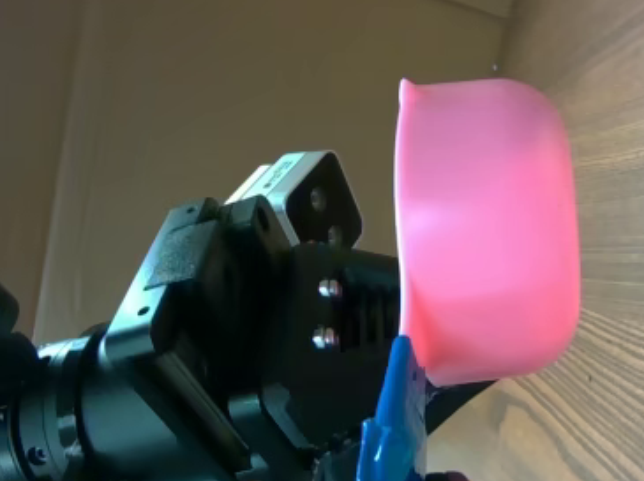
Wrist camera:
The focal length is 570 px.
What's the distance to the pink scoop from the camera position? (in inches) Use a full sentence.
The camera sees the pink scoop at a depth of 4 inches.
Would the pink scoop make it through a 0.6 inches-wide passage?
no
